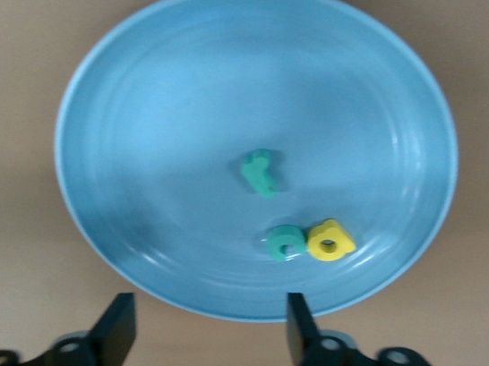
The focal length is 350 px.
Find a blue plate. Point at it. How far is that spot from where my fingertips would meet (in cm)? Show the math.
Where the fingertips would meet: at (211, 306), depth ≈ 16.4 cm
Blue plate: at (221, 72), depth ≈ 16.4 cm
Forward = object depth - fingertip depth = 16.4 - 16.4 = 0.0 cm
Right of the fingertips ≈ 0.5 cm
Down from the fingertips ≈ -11.1 cm
Straight-line distance = √(forward² + right² + down²) = √(0.0² + 0.5² + (-11.1)²) = 11.1 cm
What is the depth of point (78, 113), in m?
0.162
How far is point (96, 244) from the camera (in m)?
0.201
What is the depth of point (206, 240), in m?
0.219
